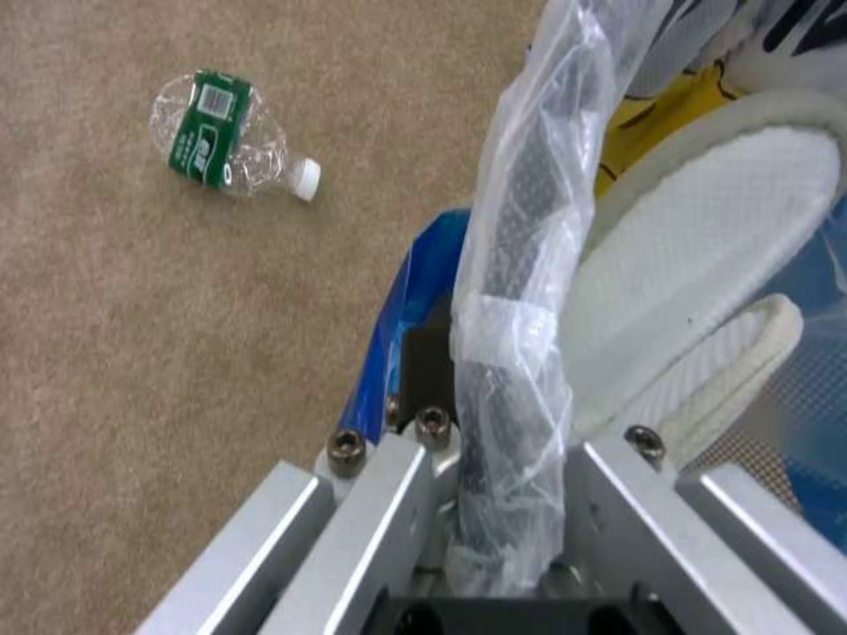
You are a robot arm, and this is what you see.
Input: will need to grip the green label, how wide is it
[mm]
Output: 56
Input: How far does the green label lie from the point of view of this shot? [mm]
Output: 401
